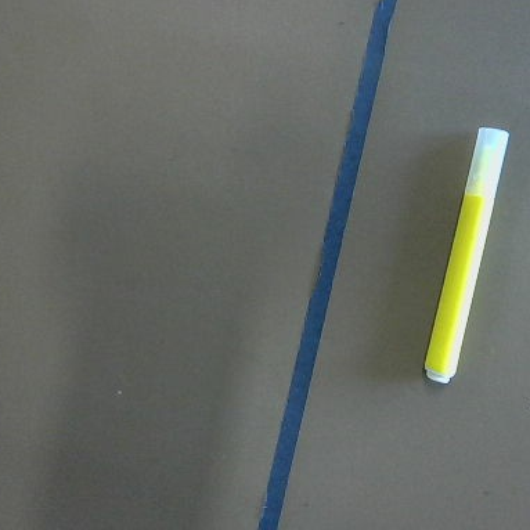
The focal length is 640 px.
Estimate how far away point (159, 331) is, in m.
0.343
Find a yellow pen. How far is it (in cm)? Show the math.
Position in the image: (442, 360)
Edges: (437, 380), (493, 129)
Size in the image = sqrt((493 - 437)^2 + (380 - 129)^2) = 257 px
True size ≈ 13.2 cm
Depth = focal length * true size / size in the image = 640 * 13.2 / 257 = 32.9 cm
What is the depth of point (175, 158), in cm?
34.3
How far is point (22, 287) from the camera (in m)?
0.345
